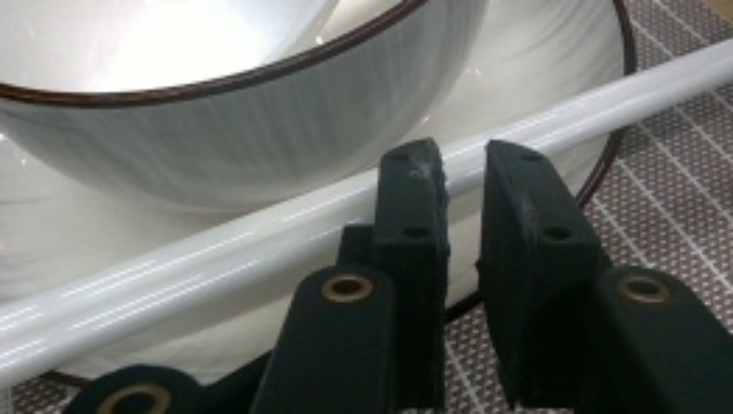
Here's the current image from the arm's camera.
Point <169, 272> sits 97 mm from the camera.
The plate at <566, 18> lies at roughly 160 mm from the camera.
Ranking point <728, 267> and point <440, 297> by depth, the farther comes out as point <728, 267>.
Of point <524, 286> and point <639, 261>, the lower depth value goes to point <524, 286>.
